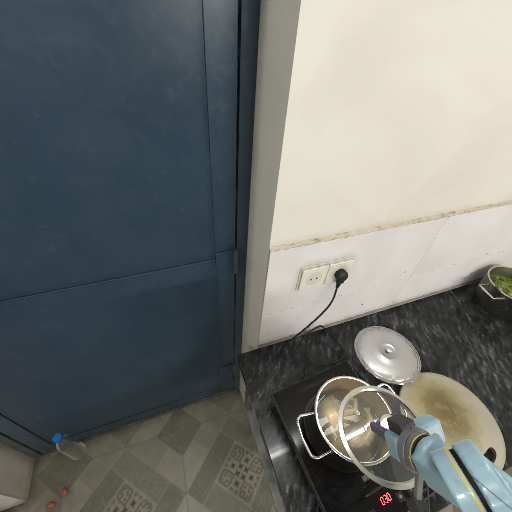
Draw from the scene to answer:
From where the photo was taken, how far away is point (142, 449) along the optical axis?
4.431ft

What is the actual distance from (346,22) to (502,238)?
1.10 metres

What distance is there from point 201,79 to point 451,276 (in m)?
1.20

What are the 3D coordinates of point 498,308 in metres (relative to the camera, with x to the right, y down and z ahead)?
(0.980, 0.212, 1.108)

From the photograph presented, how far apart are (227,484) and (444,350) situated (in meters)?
1.12

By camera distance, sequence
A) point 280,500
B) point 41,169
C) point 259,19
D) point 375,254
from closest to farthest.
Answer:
1. point 259,19
2. point 41,169
3. point 375,254
4. point 280,500

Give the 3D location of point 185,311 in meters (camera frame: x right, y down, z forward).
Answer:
(-0.250, 0.197, 0.970)

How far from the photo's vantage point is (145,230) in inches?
27.50

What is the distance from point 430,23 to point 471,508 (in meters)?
0.70

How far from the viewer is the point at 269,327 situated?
90.5cm

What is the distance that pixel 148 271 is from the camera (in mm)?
791

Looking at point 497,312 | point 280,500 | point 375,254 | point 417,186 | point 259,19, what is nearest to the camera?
point 259,19

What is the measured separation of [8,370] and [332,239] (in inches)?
42.06

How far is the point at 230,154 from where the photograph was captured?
636 millimetres

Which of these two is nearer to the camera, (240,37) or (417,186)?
(240,37)

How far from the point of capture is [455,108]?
0.57m

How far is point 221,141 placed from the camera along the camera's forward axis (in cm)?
60.8

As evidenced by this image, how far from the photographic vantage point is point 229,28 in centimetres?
48.1

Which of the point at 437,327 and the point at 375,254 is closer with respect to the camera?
the point at 375,254

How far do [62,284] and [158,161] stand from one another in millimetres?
427

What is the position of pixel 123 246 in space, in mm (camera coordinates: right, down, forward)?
(-342, -25, 708)

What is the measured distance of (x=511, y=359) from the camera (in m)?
1.00

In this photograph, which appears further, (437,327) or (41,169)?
(437,327)
